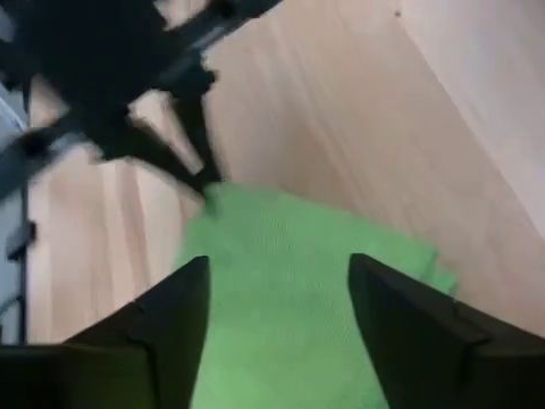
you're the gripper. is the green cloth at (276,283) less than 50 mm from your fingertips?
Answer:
No.
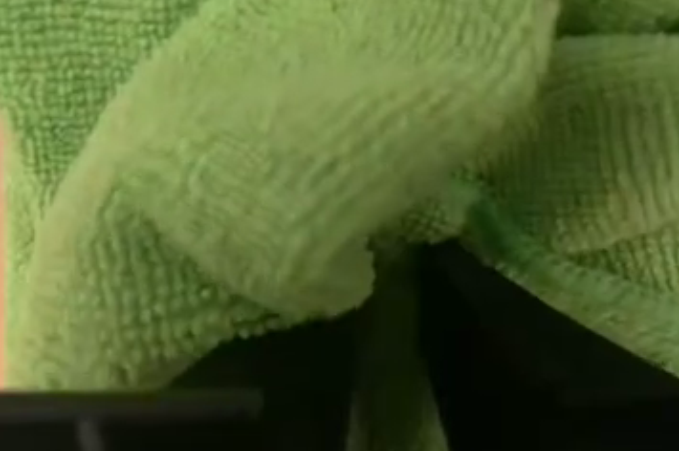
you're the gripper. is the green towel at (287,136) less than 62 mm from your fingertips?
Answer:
Yes.
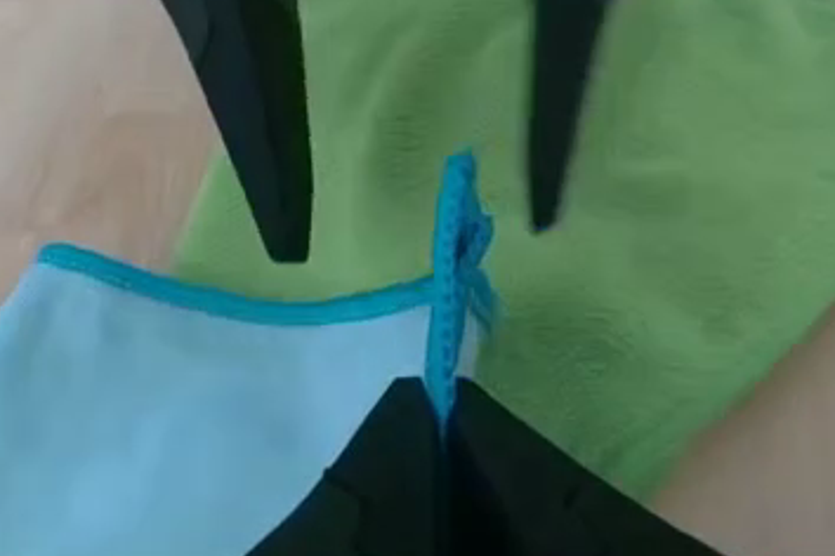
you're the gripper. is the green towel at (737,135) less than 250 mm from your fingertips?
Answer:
Yes.
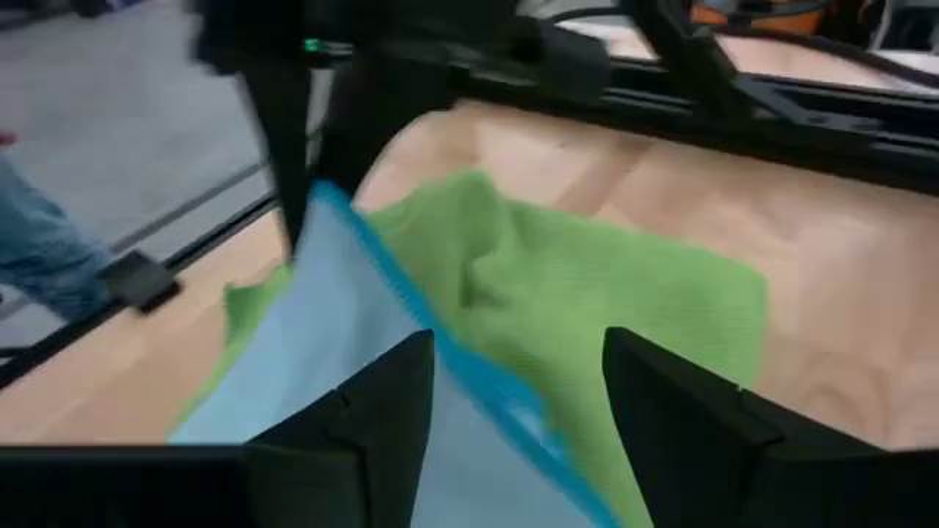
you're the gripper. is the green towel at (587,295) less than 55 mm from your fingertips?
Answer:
No.
